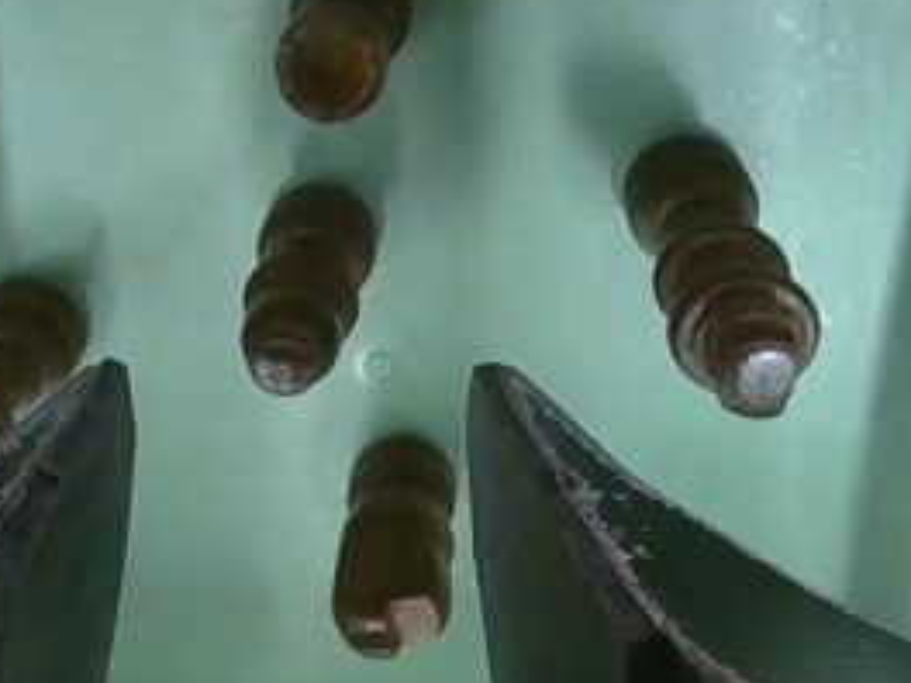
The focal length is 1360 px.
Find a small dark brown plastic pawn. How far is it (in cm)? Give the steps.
Pixel: (315, 243)
Endpoints: (251, 275), (358, 305)
Apparent span = sqrt((358 - 251)^2 + (305 - 275)^2) = 111 px
Real span: about 1.4 cm
Depth = focal length * real span / apparent span = 1360 * 1.4 / 111 = 17.2 cm
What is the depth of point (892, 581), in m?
0.211
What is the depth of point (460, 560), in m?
0.220
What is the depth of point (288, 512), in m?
0.221
